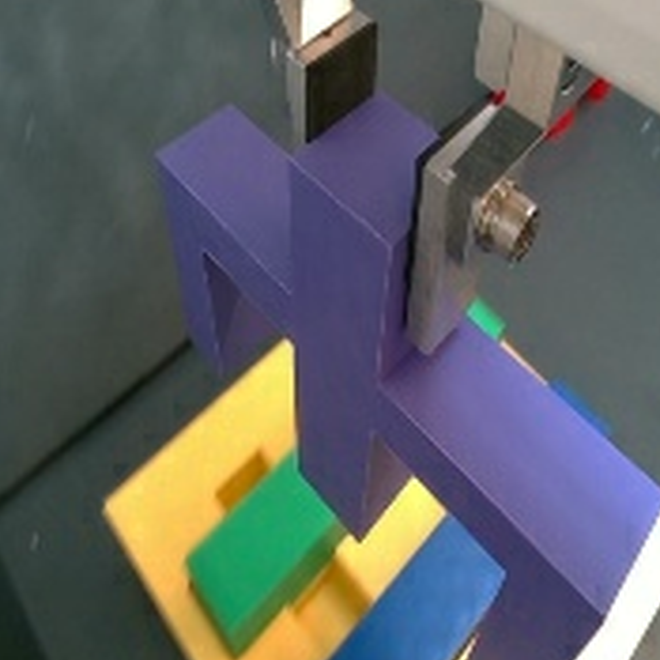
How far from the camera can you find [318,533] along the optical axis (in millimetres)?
283

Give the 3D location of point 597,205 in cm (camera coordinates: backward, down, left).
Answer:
(-51.7, -8.2, -23.6)

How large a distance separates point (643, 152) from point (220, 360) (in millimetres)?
483

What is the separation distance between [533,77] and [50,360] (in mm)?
360

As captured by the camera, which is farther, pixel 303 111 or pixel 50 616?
pixel 50 616

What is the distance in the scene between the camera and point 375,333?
5.41 inches

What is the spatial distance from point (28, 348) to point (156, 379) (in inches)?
3.29

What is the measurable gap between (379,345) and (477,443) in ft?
0.097

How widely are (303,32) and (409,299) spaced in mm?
50

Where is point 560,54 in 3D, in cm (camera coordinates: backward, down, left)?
(-9.4, -3.3, -3.6)

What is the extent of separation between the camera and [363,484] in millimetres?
177

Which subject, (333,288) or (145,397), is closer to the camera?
(333,288)

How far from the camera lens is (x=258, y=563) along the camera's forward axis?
27.5cm

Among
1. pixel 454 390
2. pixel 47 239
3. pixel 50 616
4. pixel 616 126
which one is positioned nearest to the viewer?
pixel 454 390

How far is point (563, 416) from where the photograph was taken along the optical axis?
143 mm

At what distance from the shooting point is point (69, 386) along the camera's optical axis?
15.42 inches

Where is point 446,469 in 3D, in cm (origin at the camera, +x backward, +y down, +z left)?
(-14.0, 2.5, -2.8)

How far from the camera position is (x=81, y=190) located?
1.289 ft

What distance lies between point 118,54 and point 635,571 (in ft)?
1.295

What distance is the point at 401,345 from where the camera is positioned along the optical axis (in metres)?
0.147

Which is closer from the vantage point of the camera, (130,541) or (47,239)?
(130,541)

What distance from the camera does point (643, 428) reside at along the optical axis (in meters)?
0.408

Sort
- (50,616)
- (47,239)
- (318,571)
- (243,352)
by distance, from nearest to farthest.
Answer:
(243,352)
(318,571)
(50,616)
(47,239)
